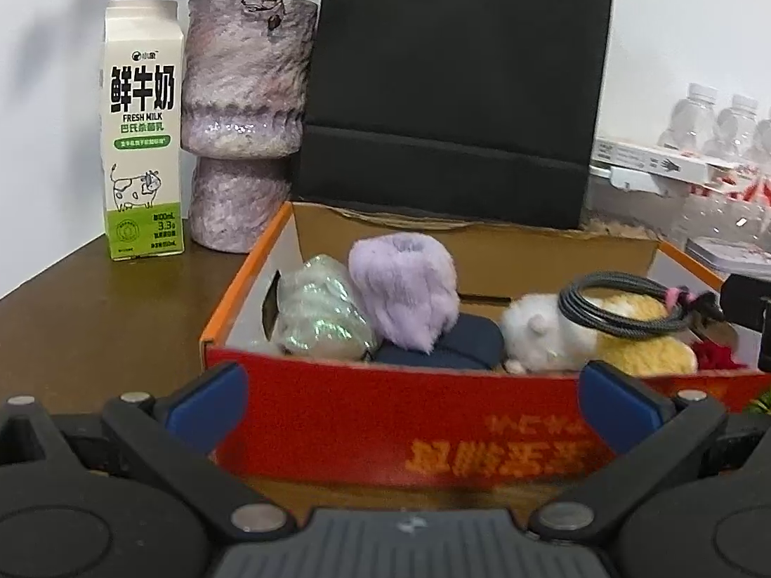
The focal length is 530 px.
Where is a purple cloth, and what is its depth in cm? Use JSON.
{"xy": [402, 276], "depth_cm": 26.9}
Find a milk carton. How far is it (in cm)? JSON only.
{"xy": [141, 76], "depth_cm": 38.9}
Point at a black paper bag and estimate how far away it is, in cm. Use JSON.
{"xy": [460, 41], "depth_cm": 42.2}
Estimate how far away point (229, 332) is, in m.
0.217
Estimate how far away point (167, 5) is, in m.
0.412
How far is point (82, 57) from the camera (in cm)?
53.2
